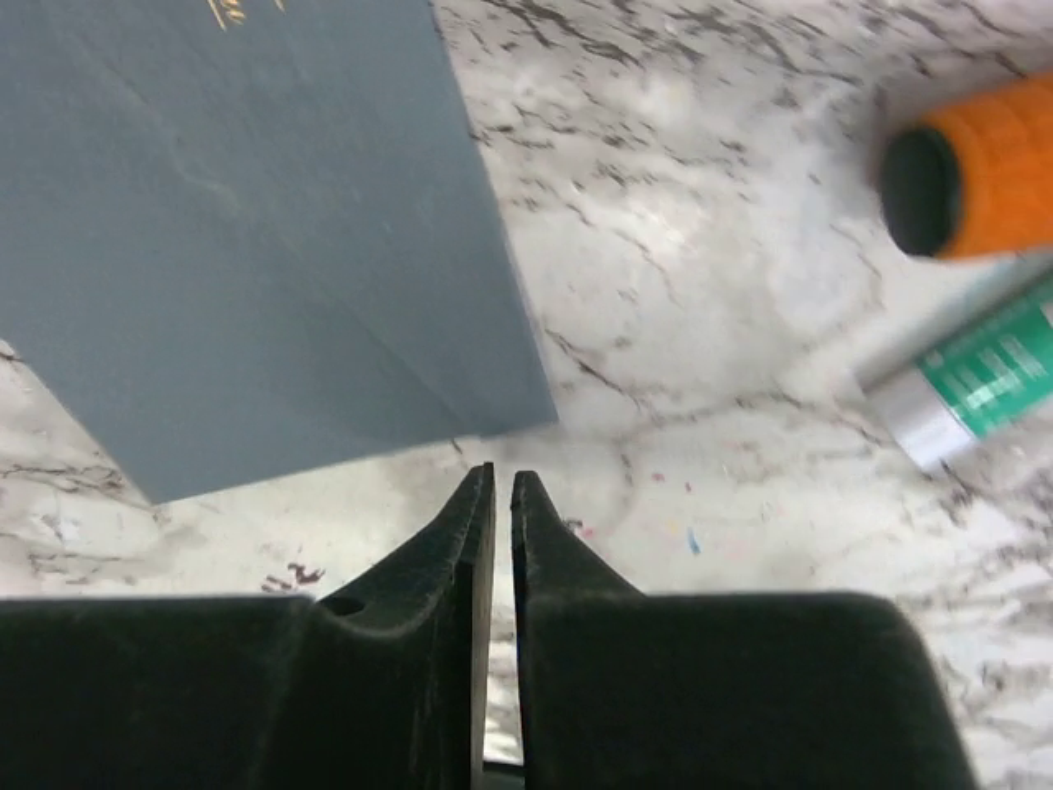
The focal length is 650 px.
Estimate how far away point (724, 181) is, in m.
0.12
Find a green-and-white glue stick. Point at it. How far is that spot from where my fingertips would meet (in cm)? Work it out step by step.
Where the fingertips would meet: at (506, 484), depth ≈ 14.9 cm
Green-and-white glue stick: at (974, 382), depth ≈ 12.7 cm
Forward = object depth - fingertip depth = 12.7 - 14.9 = -2.2 cm
Right of the fingertips ≈ 9.4 cm
Down from the fingertips ≈ -2.3 cm
Total distance = sqrt(forward^2 + right^2 + down^2) = sqrt((-2.2)^2 + 9.4^2 + (-2.3)^2) = 9.9 cm
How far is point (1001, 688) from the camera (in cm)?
22.6
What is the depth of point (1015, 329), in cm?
12.5
